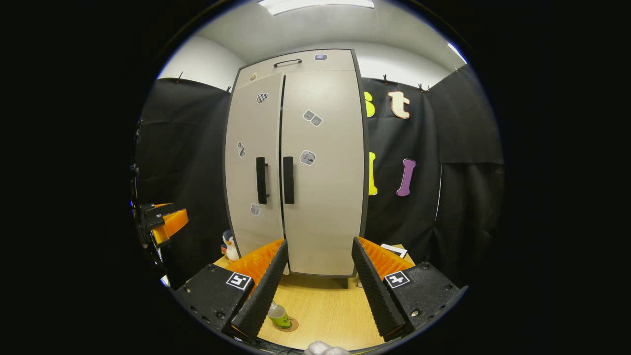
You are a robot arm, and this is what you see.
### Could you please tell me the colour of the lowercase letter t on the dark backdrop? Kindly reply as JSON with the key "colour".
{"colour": "cream"}

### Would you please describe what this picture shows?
A wide fisheye view shows a tall beige cabinet with two dark handles standing in front of black curtains, with black and orange gripper fingers in the foreground.

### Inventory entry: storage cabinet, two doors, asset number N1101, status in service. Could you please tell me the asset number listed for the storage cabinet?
The asset number listed is N1101.

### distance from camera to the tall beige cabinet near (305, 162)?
15.6 inches.

